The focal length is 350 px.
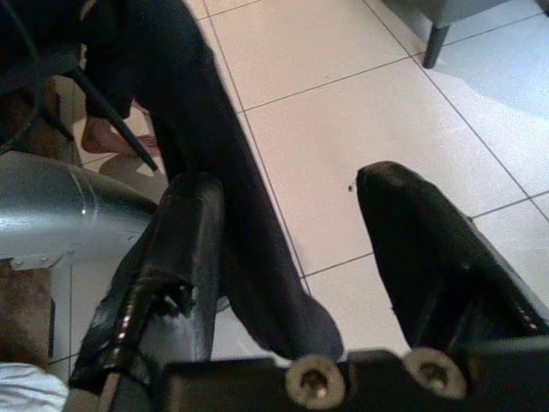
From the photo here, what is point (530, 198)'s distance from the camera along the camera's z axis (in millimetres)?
754

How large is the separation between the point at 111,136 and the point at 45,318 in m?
0.514

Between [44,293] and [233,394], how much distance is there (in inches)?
38.08

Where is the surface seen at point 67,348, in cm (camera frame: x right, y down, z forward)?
(-50.3, 35.0, 79.7)

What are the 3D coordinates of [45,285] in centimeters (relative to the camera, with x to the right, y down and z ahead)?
(-57.5, 20.4, 82.3)

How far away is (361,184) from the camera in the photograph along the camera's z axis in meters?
0.099

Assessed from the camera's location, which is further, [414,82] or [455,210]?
[414,82]

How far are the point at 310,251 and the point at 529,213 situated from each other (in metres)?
0.494

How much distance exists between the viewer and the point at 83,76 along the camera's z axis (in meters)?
0.755

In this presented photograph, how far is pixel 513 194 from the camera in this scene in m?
0.768

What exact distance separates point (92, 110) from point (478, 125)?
1046 millimetres

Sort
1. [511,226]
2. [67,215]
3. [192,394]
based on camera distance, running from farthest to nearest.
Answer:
[511,226]
[67,215]
[192,394]

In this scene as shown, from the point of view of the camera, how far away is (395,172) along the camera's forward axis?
0.086 meters

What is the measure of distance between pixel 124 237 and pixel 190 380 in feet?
1.054

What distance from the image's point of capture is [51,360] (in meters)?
0.789

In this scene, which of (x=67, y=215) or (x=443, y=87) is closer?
(x=67, y=215)

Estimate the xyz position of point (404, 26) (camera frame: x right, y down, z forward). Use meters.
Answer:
(0.443, -0.613, 1.152)

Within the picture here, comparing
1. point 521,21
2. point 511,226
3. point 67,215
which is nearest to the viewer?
point 67,215

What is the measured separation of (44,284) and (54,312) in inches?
3.17

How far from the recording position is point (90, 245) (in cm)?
31.4

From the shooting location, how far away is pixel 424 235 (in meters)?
0.067

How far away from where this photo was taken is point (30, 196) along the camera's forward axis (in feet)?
0.858
